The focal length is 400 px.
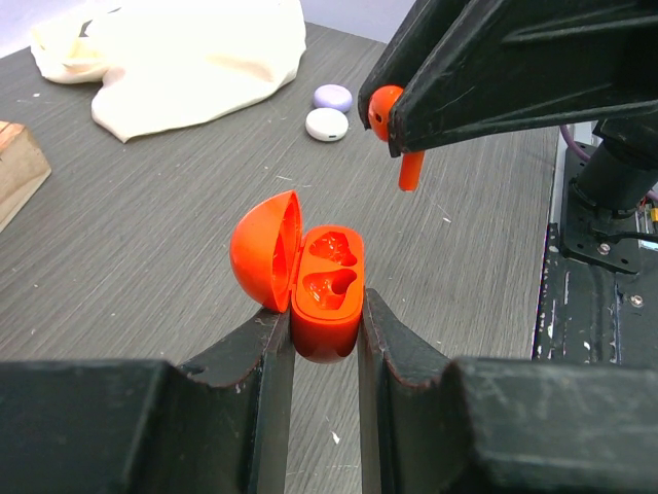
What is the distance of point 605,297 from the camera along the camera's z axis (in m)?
0.35

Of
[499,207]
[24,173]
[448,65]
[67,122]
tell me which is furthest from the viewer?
[67,122]

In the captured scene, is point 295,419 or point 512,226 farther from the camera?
point 512,226

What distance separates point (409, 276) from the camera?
350 millimetres

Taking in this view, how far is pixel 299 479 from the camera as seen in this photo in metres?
0.24

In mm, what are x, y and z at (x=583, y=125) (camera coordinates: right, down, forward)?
(342, -166, 536)

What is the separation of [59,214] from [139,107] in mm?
156

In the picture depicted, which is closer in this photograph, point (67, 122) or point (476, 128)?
point (476, 128)

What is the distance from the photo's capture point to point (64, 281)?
0.32m

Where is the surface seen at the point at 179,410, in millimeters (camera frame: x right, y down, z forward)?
(-15, 17, 41)

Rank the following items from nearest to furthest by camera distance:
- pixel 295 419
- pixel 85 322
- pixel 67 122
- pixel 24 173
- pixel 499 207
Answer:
pixel 295 419 < pixel 85 322 < pixel 24 173 < pixel 499 207 < pixel 67 122

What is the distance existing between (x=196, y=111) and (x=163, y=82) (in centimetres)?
5.0

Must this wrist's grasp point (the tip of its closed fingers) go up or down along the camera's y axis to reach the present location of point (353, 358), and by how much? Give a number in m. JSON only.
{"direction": "down", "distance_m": 0.064}

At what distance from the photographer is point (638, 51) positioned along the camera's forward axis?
111mm

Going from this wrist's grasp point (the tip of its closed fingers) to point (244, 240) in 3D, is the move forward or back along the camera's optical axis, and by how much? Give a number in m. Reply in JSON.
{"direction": "back", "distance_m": 0.038}

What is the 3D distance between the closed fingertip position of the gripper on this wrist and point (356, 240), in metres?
0.03

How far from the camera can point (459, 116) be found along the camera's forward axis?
0.11 metres

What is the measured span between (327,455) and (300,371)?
0.06 m

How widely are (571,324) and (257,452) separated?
1.113 ft

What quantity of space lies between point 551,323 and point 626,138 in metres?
0.18

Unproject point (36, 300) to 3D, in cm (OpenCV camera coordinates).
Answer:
(-22.4, 3.9, 30.5)

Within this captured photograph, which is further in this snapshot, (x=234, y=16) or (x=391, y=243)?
(x=234, y=16)

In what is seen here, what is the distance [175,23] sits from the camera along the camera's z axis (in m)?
0.49

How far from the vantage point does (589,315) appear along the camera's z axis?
0.34m

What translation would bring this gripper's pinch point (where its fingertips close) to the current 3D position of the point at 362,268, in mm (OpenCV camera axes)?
(13, -11, -24)

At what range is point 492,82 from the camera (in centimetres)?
10.7

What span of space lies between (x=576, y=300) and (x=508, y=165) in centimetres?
18.6
